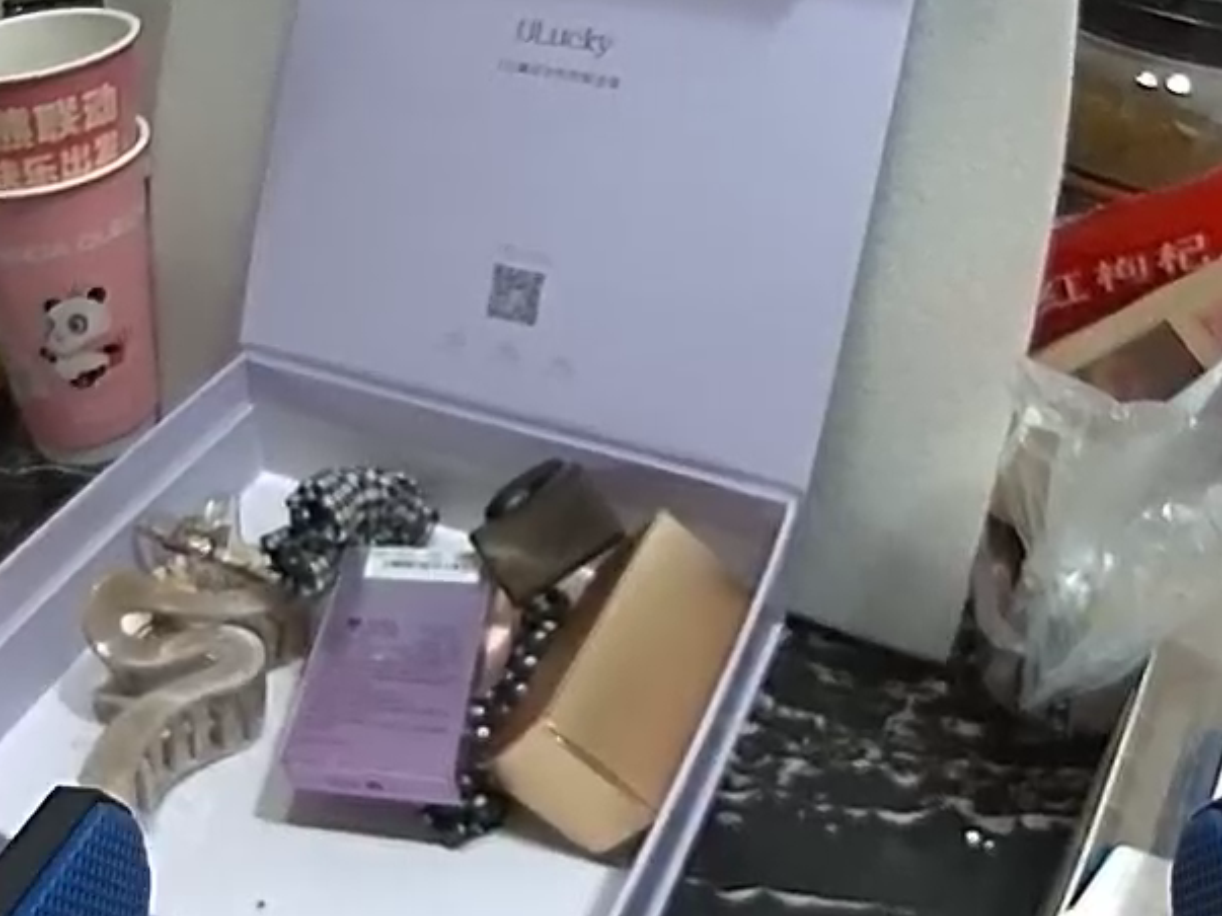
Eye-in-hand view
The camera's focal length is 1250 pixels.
<question>Find the distance between the lilac gift box seen at (x=602, y=13) and the camera. [meters] Just the number.</question>
<answer>0.404</answer>
<question>In the real world, how wide is the gold box seen at (x=590, y=752)? [meters] Just the number.</question>
<answer>0.049</answer>
